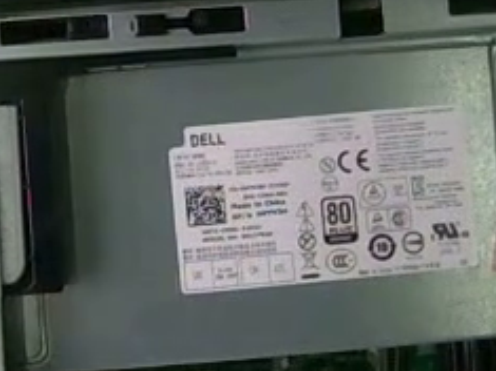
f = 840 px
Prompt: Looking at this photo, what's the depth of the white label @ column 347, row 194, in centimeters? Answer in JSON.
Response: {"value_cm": 21.5}

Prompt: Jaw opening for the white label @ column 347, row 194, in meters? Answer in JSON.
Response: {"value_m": 0.042}

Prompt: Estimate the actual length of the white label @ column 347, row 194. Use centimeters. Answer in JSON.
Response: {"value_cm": 7.7}

